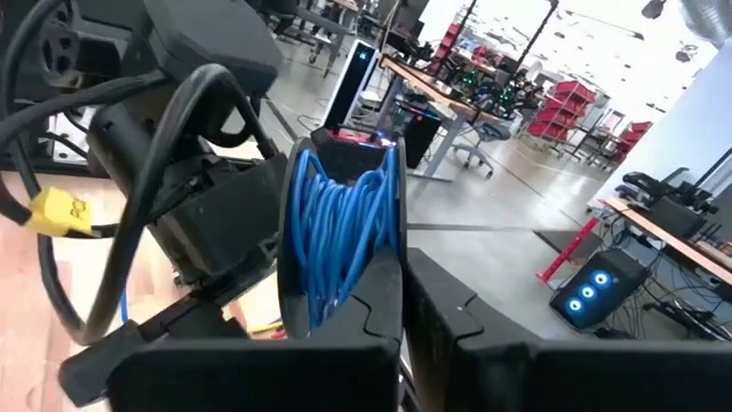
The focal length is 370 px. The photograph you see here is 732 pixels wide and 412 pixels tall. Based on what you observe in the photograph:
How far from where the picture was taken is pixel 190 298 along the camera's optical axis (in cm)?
19.1

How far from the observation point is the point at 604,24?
15.946 ft

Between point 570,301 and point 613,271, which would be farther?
point 570,301

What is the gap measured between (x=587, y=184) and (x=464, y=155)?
216.2cm

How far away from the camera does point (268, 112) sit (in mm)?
3156

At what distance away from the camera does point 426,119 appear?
331.7 centimetres

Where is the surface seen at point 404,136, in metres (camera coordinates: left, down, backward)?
(-0.363, -0.604, -3.391)

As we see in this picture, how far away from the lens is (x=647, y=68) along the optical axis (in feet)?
15.76

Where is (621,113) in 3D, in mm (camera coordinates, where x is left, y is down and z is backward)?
(-3573, -1232, -5082)

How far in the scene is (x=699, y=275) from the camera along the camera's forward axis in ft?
8.01

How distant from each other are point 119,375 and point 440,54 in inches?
156.10

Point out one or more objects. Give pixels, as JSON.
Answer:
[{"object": "blue cord", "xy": [337, 234]}]

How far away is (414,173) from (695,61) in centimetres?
415.0

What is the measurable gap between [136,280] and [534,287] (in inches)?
106.10

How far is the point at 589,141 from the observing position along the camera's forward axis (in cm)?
546.5

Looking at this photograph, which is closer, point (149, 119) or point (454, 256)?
point (149, 119)

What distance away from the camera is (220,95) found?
164mm

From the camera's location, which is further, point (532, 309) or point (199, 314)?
point (532, 309)
